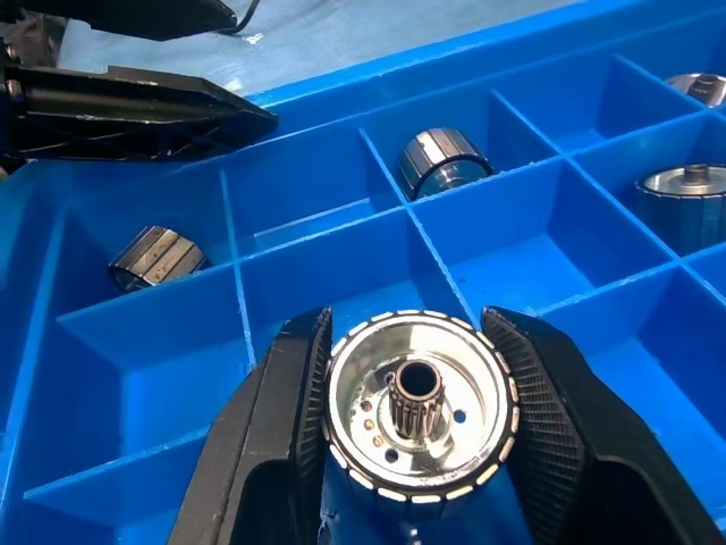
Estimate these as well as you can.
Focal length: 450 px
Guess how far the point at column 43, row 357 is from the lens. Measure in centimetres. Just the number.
11.7
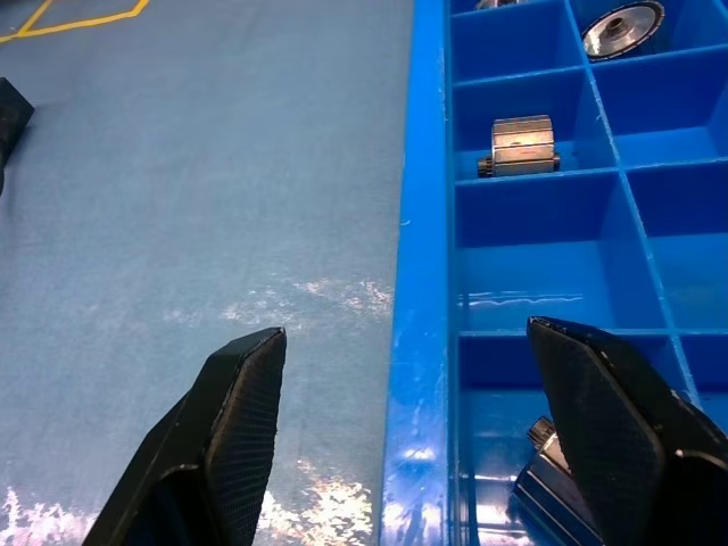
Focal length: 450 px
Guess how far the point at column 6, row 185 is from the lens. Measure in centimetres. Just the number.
30.2
